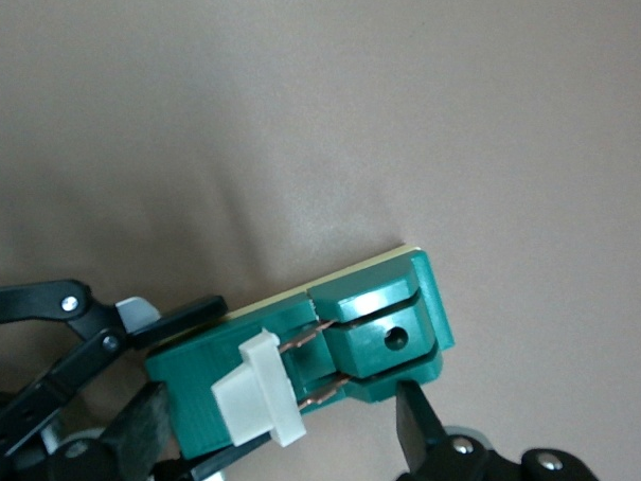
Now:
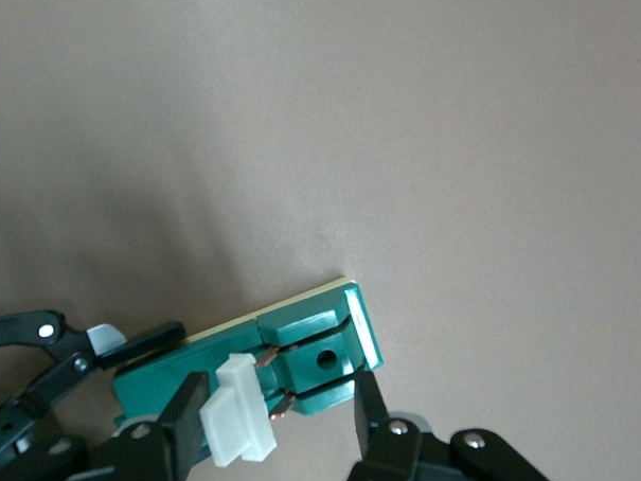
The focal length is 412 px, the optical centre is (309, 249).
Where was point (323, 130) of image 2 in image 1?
[381, 73]
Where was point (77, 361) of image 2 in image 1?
[106, 339]
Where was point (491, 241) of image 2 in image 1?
[577, 202]
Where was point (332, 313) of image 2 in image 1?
[401, 283]
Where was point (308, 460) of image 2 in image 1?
[364, 452]
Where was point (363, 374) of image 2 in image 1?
on the gripper
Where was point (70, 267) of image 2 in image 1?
[96, 234]
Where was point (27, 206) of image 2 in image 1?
[46, 165]
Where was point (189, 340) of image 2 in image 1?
[230, 316]
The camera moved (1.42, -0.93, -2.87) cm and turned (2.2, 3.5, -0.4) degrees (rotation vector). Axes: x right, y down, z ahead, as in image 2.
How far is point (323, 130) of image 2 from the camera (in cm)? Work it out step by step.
Match in image 1: (381, 73)
Lens distortion: small
With the camera's turn undone = (381, 73) rotated by (-2.2, -3.5, 0.4) degrees = (356, 93)
Disparity in y = 93 - 130 = -37 px
Pixels from centre = 93 - 249 = -156 px
Depth = (focal length * move down - pixels from centre * move ahead) / disparity = (412 * (-0.93) - (-156) * (-2.87)) / (-37) = (-383.16 - 447.72) / (-37) = -830.88 / (-37) = 22.5 cm
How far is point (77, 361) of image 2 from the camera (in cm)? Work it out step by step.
Match in image 1: (106, 339)
Lens distortion: small
With the camera's turn undone = (106, 339) rotated by (-2.2, -3.5, 0.4) degrees = (71, 357)
Disparity in x = 71 - 77 = -6 px, too small to triangulate
Depth: about 16.7 cm
